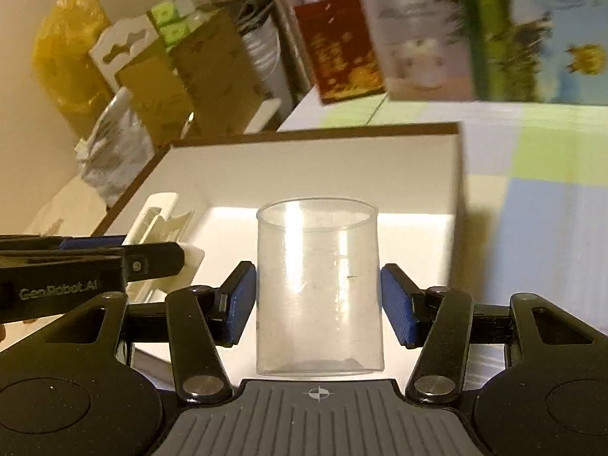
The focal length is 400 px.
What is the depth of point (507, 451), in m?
0.040
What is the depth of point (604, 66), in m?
0.390
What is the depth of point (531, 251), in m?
0.328
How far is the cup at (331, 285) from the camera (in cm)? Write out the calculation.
Actual size ≈ 3.9 cm
Edge pixels: (258, 289), (379, 284)
Size in the image = √((379 - 258)² + (289 - 284)²) = 121 px
Distance from the camera = focal length · actual size / size in the image = 400 · 3.9 / 121 = 12.9 cm
